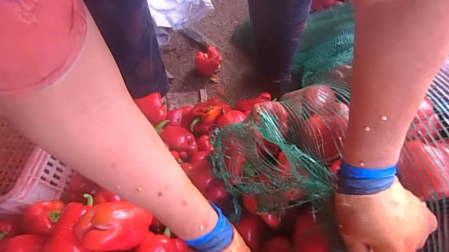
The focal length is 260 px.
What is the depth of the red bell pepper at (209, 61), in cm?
96.1
